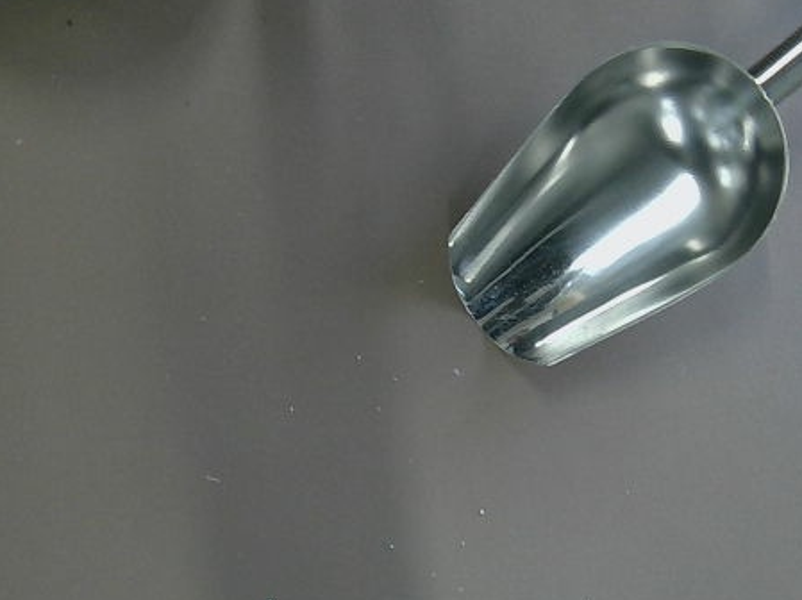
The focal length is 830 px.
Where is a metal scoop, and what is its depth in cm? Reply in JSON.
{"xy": [649, 181], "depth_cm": 34.4}
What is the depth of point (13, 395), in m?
0.369
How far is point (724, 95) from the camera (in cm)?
33.2
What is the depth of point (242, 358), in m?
0.368
